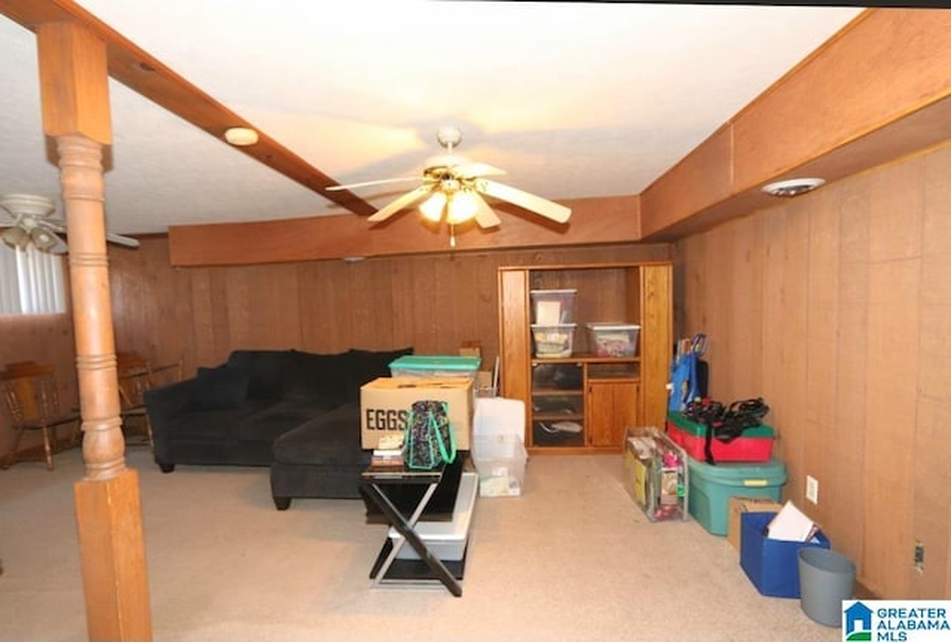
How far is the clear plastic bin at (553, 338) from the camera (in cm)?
396.5
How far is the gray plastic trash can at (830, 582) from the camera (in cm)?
186.8
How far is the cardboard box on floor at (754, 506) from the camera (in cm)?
242.4
